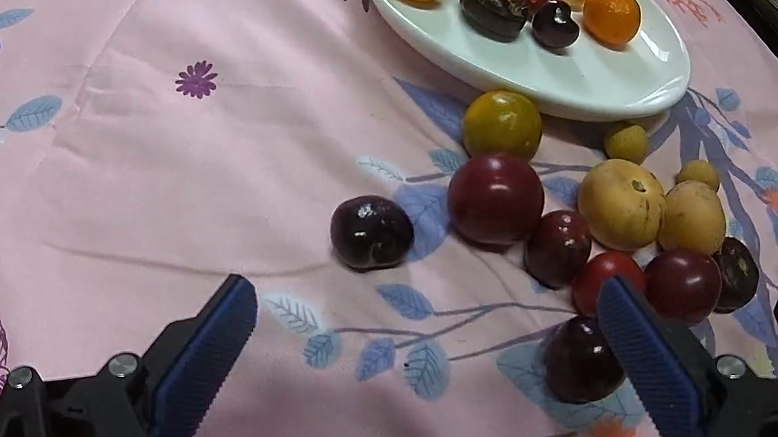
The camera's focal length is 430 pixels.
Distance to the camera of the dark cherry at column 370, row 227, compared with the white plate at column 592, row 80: closer.
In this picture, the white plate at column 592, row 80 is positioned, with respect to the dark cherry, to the right.
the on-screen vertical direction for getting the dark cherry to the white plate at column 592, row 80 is up
